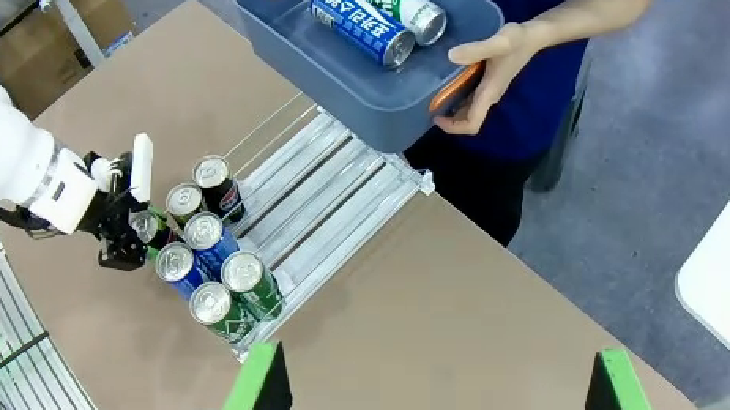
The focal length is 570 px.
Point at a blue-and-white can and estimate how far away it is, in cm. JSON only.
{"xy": [383, 37], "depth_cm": 61.1}
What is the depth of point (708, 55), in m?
2.161
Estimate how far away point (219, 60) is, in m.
0.979
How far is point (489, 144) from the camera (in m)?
0.940
